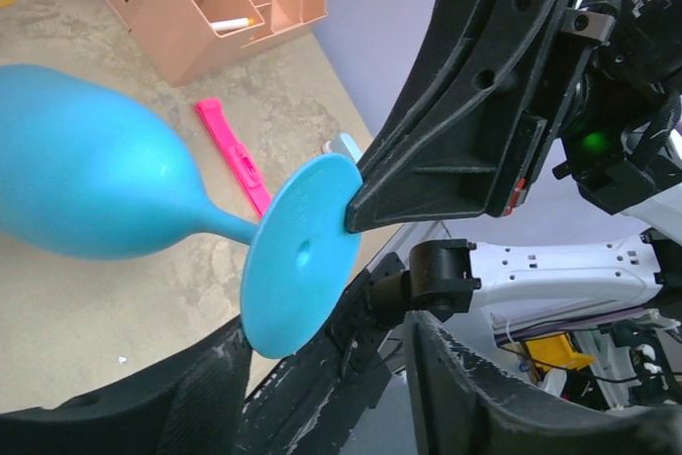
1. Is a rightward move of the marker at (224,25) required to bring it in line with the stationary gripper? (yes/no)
yes
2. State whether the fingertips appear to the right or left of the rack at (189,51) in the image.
right
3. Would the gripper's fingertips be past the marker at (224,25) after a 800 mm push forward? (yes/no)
yes
